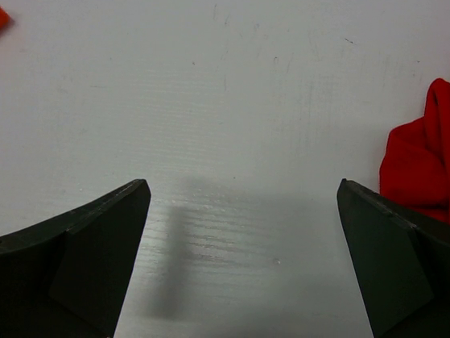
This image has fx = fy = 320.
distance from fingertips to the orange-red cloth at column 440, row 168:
4 inches
